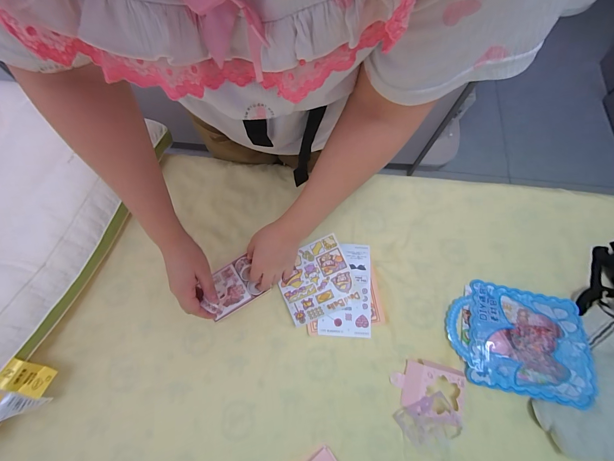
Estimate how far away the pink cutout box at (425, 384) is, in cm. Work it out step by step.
Endpoints: (390, 378), (464, 400)
Actual size ≈ 13.3 cm
Size in the image = √((464 - 390)² + (400 - 378)²) = 77 px
Focal length ≈ 280 px
Distance = focal length · actual size / size in the image = 280 · 13.3 / 77 = 48.4 cm
